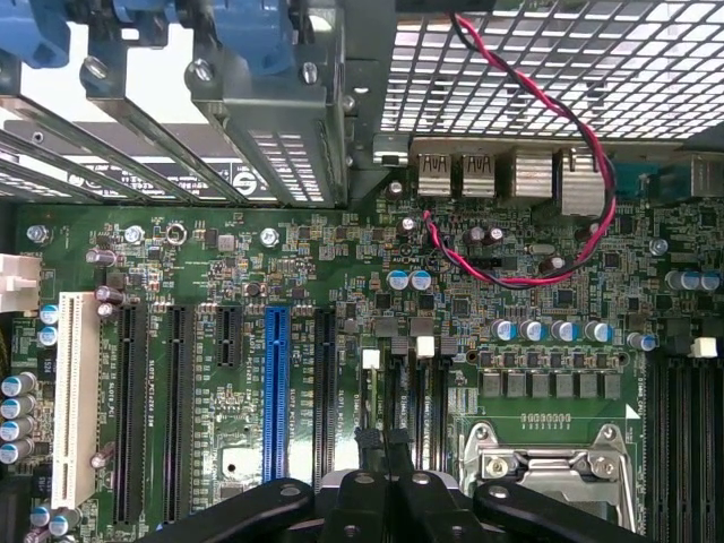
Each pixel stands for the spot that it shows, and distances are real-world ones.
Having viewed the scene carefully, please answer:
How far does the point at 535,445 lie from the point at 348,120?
0.156m

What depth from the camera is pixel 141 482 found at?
188 mm

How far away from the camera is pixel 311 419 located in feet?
0.629

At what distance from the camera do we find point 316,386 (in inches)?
7.49

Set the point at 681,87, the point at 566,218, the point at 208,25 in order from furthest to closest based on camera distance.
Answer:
the point at 566,218, the point at 681,87, the point at 208,25

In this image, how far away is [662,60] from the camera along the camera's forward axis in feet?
0.343

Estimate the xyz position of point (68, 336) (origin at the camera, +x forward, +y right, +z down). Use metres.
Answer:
(0.177, -0.118, 0.024)

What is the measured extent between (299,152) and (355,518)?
86 millimetres

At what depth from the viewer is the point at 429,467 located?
0.623 ft

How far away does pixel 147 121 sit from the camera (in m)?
0.100

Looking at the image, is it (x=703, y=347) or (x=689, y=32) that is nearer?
(x=689, y=32)

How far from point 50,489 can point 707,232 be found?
0.307 metres

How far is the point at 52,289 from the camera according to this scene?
7.53 inches

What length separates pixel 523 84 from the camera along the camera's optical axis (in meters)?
0.090

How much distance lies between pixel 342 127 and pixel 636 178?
0.146 m

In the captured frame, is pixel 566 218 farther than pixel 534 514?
Yes

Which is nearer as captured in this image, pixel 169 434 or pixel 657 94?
pixel 657 94

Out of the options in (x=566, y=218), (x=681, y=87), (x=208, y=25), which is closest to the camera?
(x=208, y=25)

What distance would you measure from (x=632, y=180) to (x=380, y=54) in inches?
5.63

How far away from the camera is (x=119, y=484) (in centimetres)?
18.3

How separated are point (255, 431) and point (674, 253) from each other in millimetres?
202

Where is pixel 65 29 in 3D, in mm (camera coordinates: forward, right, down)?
(80, -54, -45)

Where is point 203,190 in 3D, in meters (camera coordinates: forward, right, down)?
(0.170, -0.060, -0.033)
